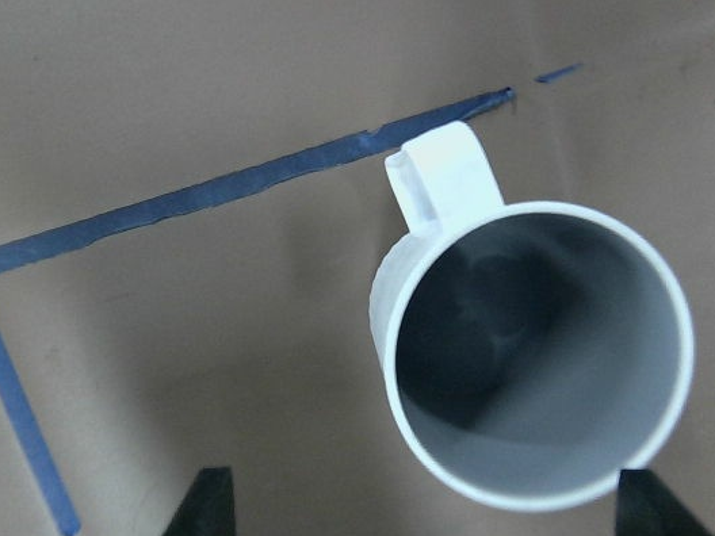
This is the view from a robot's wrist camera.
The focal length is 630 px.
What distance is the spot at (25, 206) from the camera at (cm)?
24.6 centimeters

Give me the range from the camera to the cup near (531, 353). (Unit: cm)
24.9 centimeters

